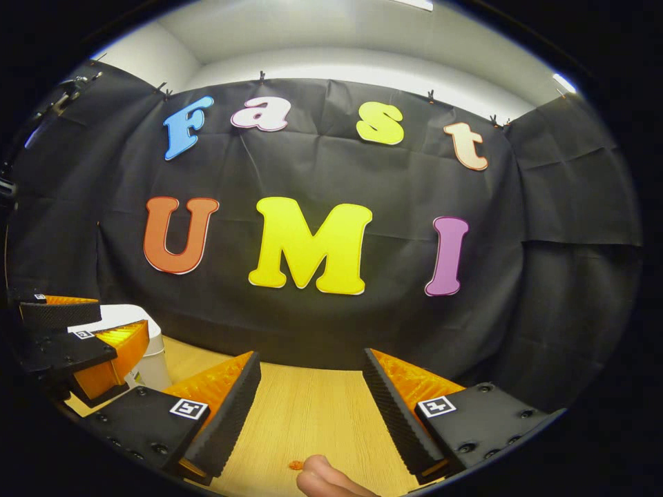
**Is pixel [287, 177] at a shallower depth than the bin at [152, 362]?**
No.

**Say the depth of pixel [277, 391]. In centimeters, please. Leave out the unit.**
50.0

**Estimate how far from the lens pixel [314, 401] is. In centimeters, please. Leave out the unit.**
47.8

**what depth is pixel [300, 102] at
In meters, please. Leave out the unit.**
0.782

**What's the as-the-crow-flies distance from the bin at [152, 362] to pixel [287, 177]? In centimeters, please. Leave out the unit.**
69.2

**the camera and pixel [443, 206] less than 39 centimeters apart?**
No.

